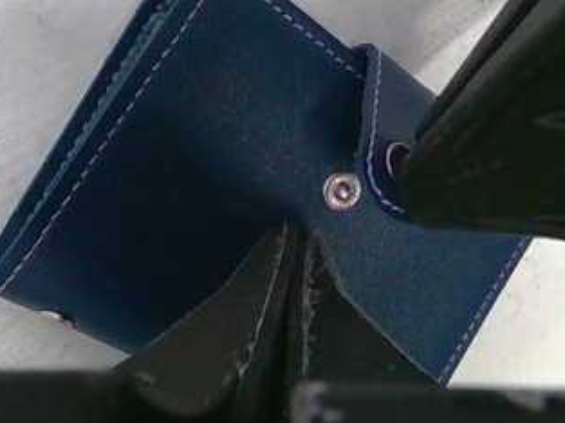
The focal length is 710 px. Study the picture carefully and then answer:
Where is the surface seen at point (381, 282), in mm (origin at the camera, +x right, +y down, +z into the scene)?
(22, 16, 160)

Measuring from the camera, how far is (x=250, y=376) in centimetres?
7.8

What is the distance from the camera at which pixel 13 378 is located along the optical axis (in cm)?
3.5

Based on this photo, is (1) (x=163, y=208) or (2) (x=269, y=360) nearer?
(2) (x=269, y=360)

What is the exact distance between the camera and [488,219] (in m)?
0.12

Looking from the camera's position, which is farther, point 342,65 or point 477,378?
point 477,378

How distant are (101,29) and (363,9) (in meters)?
0.06

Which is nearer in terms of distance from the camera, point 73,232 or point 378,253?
point 73,232

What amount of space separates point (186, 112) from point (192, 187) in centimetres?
1.5

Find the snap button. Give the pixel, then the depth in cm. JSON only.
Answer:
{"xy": [342, 192], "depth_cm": 15.2}

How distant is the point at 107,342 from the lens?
0.14m

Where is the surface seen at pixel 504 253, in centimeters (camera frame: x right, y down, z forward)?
(5.3, 1.0, 16.8)

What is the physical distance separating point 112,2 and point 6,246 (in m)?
0.05

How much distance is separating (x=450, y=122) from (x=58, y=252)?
7.5 cm

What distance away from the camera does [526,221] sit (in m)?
0.12

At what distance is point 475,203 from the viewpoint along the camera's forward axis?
0.391 feet

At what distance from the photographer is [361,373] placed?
7.9 centimetres

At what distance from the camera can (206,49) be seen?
13.7 centimetres
